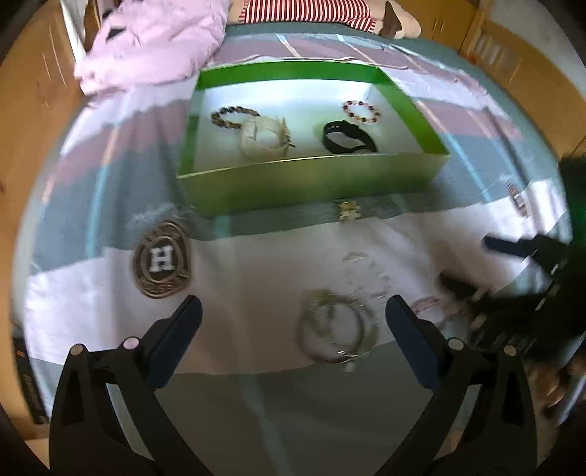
Pick the farther one: the point at [137, 266] or the point at [369, 387]. Reply in plain English.
In terms of distance to the camera, between the point at [137, 266] and the point at [369, 387] the larger belongs to the point at [137, 266].
Pick the farther one: the point at [233, 390] or the point at [471, 264]. Reply in plain English.
In terms of distance to the camera, between the point at [233, 390] and the point at [471, 264] the larger belongs to the point at [471, 264].
How far is the point at [223, 253] from where the picture was taken? Round it. Reply in plain English.
In this image, the depth of the point at [223, 253] is roughly 21 cm.
Given 40 cm, is the point at [161, 274] nearer the camera than that?
yes
How much distance separates the camera from the point at [426, 308]? Round it. Reply in plain English.
From the look of it, the point at [426, 308] is 20 cm from the camera.
